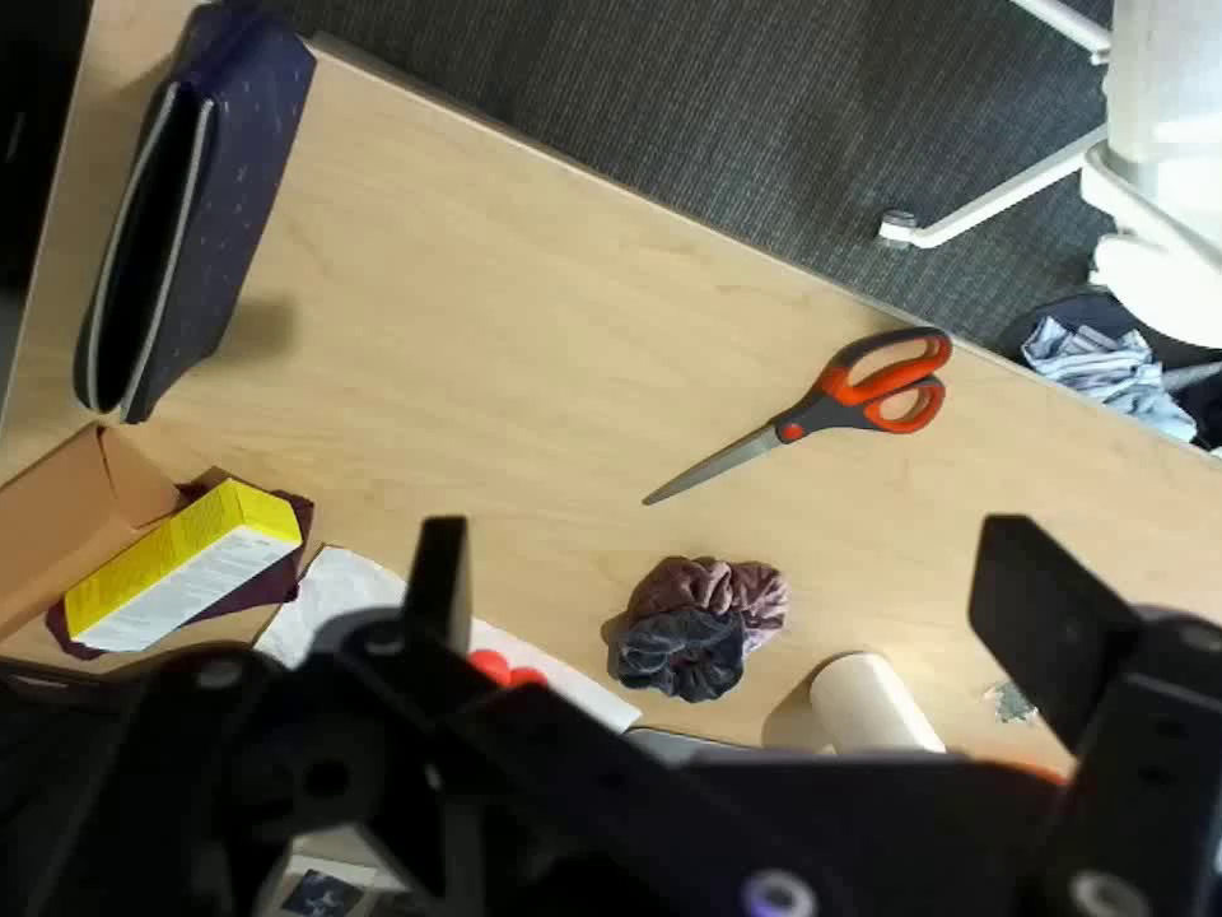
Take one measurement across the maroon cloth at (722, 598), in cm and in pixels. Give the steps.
Real size ≈ 10.1 cm
Opposite edges: (646, 577), (784, 616)
Apparent size = √((784 - 646)² + (616 - 577)²) = 143 px
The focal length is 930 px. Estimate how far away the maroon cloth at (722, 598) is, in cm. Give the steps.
Distance from the camera = focal length · real size / apparent size = 930 · 10.1 / 143 = 65.7 cm
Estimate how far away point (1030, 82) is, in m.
1.304
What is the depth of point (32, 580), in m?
0.522
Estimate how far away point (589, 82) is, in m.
1.236
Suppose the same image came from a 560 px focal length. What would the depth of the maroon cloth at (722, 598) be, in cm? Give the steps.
Distance from the camera = focal length · real size / apparent size = 560 · 10.1 / 143 = 39.6 cm
